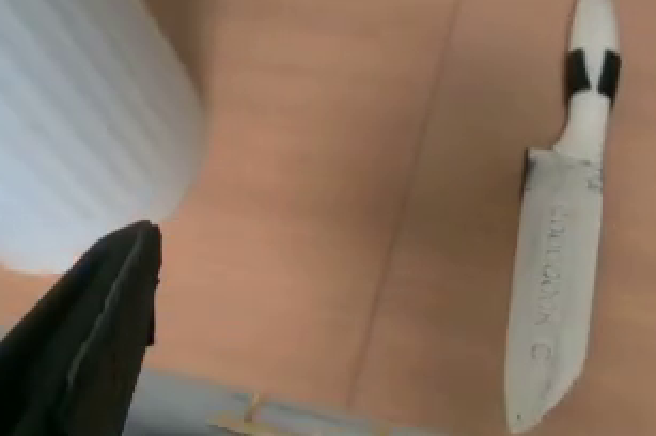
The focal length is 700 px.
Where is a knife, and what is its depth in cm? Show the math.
Pixel: (563, 169)
Endpoints: (522, 209), (601, 217)
Apparent span = √((601 − 522)² + (217 − 209)²) = 79 px
Physical span ≈ 4.3 cm
Depth = focal length × physical span / apparent span = 700 × 4.3 / 79 = 38.1 cm
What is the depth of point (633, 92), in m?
0.432
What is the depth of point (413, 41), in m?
0.467
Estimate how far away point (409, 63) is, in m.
0.460
